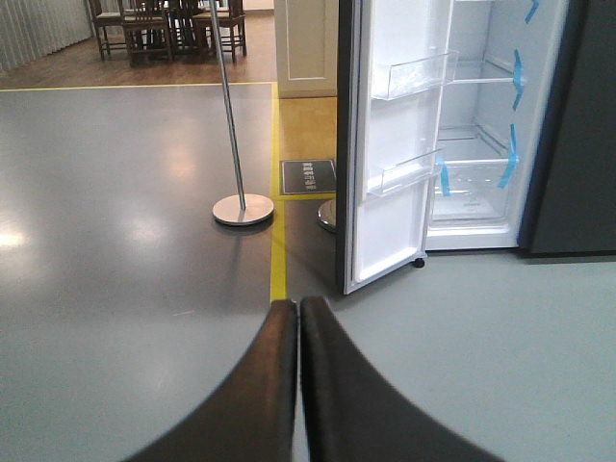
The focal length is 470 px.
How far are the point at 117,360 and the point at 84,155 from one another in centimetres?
182.6

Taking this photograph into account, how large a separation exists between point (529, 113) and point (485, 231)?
436 mm

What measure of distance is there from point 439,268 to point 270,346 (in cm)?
167.9

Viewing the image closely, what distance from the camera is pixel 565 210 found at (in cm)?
160.3

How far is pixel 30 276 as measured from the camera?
1.75m

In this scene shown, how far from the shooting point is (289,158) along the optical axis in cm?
268.7

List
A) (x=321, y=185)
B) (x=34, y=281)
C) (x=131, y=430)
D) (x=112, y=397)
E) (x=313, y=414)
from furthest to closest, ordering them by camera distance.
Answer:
(x=321, y=185), (x=34, y=281), (x=112, y=397), (x=131, y=430), (x=313, y=414)

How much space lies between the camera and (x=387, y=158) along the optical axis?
4.440 ft

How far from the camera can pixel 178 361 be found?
1.34 meters

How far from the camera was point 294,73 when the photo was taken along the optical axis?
3.87 meters

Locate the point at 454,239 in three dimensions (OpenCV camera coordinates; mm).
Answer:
(580, 103, 1740)

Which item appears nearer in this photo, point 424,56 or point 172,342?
point 424,56

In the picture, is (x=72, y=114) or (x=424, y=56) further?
(x=72, y=114)

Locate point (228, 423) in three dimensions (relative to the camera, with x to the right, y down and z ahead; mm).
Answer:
(-10, 30, 68)

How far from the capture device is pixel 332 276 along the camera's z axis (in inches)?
65.37

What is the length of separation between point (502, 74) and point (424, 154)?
1.826 feet

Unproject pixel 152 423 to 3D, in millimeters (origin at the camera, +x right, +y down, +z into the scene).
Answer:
(-348, 516, 1165)

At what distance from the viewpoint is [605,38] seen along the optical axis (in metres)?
1.35

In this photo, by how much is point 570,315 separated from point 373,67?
0.96 m

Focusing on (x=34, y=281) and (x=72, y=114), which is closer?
(x=34, y=281)

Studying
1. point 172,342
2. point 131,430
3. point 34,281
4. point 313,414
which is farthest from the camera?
point 34,281

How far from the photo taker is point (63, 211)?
220.6 cm

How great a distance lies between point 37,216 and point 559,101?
213.5 centimetres
